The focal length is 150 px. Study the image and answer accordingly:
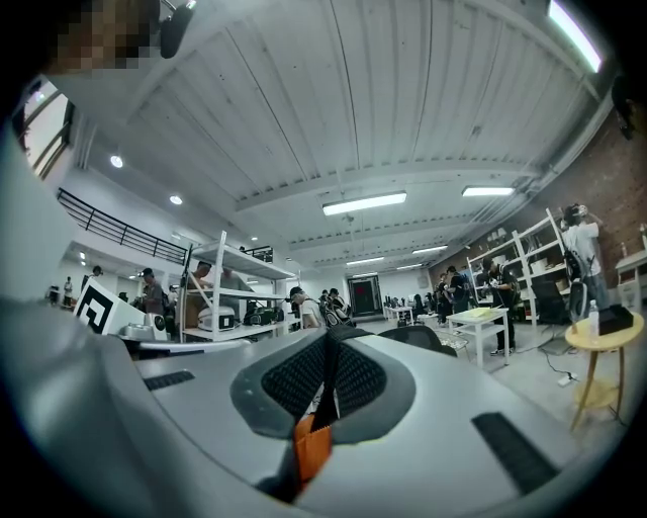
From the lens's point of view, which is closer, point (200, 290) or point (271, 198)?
point (200, 290)

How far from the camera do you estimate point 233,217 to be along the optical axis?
95.72 inches

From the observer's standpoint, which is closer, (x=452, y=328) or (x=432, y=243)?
(x=452, y=328)

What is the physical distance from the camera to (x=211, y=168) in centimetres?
159.1

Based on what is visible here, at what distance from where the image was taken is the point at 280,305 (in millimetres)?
3143

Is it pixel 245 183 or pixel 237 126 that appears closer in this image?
pixel 237 126

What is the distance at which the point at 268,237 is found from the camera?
335.7 cm

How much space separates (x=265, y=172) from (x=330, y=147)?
0.925 metres

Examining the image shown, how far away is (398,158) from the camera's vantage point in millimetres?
1733

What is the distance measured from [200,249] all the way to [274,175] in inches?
53.01

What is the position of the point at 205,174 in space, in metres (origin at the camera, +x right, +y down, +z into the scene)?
(-1.693, -1.119, 1.652)

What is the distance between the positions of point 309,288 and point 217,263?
4.205m

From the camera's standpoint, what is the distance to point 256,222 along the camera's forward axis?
292.8cm

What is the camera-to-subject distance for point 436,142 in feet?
4.648

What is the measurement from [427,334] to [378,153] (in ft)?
6.515

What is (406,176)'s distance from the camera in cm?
178.1

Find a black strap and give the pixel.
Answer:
(327,390)

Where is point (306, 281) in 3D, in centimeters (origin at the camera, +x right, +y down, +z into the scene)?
(-72.2, 97.8, 539.7)
